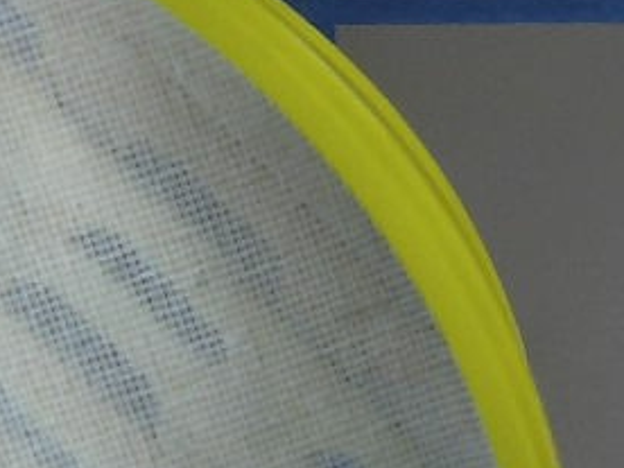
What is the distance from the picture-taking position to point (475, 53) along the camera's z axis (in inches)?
12.96

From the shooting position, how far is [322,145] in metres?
0.12

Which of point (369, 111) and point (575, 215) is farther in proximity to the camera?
point (575, 215)

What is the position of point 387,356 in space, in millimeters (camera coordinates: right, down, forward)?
(11, 18, 152)

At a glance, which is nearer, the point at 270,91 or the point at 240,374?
the point at 270,91

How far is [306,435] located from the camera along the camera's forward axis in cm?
15.8

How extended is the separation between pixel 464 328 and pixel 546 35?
0.22 meters

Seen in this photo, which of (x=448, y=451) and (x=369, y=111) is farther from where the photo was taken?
(x=448, y=451)

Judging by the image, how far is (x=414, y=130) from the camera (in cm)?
33.2

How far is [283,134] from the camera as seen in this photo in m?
0.15

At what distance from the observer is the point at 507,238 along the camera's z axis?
33.2 cm

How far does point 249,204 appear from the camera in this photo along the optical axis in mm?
152

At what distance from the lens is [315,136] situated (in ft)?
0.40

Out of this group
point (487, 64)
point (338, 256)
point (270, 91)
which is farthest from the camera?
point (487, 64)

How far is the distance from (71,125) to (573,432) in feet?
0.75

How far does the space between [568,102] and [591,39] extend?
2.2 centimetres

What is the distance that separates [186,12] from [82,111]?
38 mm

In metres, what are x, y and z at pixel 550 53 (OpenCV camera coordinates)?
(0.076, -0.058, 0.328)

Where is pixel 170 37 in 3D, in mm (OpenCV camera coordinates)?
(-19, -27, 147)

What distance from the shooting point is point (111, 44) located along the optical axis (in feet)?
0.49

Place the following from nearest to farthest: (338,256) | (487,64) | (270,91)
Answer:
(270,91), (338,256), (487,64)

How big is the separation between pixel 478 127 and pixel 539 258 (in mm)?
47

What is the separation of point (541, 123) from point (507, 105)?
1.2 cm
